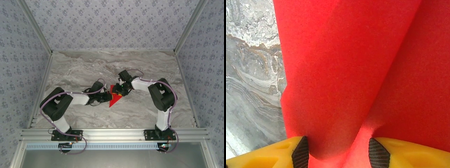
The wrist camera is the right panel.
- Do I correct left or right to get aligned with the sheet seen at (376, 54)? Answer in JSON.
- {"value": "right"}
- Up or down in the image to point at the sheet seen at (376, 54)? Answer in JSON.
- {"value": "up"}
